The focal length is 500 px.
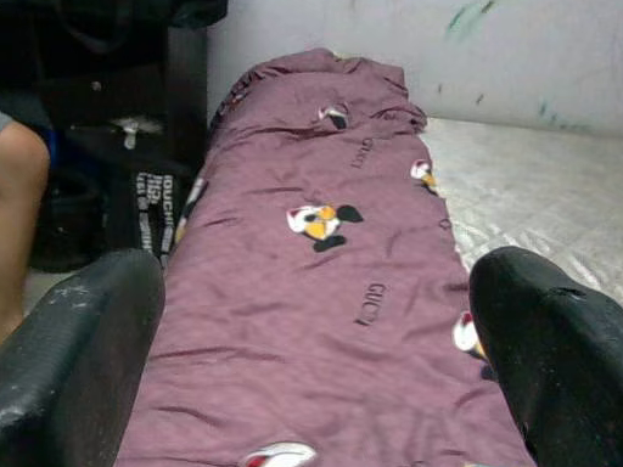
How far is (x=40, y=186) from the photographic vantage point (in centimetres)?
87.2

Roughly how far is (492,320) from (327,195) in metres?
0.807

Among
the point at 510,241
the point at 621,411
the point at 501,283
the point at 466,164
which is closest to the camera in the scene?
the point at 621,411

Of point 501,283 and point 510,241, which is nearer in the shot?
point 501,283

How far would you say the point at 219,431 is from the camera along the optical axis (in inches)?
18.32

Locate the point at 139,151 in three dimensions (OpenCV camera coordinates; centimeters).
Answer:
(-39.9, -19.0, 113.9)

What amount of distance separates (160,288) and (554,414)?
0.074 m

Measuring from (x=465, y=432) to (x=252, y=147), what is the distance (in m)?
0.691

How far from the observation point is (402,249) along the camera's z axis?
77.9 centimetres

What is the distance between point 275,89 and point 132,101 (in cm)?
33.6

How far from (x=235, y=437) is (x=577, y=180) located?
3.299ft

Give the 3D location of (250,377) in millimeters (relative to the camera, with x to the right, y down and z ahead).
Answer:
(-66, 154, 524)

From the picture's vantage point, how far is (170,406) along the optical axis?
487 mm

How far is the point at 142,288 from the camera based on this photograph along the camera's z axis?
0.294ft

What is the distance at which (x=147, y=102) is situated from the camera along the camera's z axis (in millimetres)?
1073

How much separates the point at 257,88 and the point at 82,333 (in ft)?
4.061

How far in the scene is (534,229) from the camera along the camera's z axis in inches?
36.50

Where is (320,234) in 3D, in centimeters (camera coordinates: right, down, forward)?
(1.4, 0.1, 79.9)

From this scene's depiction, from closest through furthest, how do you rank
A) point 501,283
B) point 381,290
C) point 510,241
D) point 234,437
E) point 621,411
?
point 621,411, point 501,283, point 234,437, point 381,290, point 510,241

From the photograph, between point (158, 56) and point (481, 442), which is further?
point (158, 56)

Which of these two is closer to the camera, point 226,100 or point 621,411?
point 621,411

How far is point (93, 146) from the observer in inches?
44.36

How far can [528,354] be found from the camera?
0.082 meters
